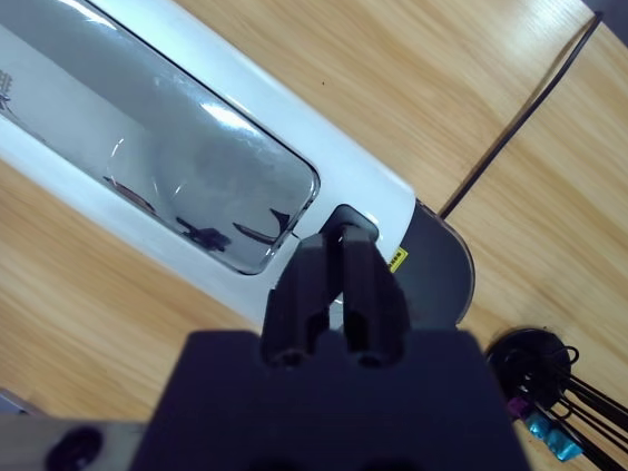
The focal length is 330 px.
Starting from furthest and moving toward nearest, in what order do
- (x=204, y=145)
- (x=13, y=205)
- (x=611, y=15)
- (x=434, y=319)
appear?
(x=611, y=15) → (x=13, y=205) → (x=434, y=319) → (x=204, y=145)

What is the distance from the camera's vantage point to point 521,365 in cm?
35.5

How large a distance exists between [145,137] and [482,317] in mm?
370

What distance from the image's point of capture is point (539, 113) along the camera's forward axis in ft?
1.134

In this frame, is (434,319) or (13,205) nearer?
(434,319)

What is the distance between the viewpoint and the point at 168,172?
0.123 metres

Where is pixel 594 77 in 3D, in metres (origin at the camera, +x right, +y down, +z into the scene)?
(0.302, -0.171, 0.345)

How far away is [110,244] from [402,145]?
0.310 meters

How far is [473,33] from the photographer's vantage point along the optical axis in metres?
0.337

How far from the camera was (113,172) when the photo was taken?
124mm

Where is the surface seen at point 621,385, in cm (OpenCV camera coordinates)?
(38.6, 18.8, 37.9)

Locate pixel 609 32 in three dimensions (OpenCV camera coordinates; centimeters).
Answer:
(31.9, -22.0, 34.1)

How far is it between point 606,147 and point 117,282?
1.776 feet

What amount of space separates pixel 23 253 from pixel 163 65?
32.3 centimetres

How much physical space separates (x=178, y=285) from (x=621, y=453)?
1.951 feet

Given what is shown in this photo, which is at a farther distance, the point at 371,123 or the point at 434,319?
the point at 371,123

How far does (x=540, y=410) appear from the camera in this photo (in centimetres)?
30.6

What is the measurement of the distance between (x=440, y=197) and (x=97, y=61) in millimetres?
311

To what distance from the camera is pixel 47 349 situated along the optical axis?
341 mm

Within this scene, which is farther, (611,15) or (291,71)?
(611,15)

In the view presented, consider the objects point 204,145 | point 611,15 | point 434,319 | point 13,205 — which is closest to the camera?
point 204,145

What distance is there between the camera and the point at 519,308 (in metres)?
0.363

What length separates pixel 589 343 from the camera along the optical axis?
37.2cm
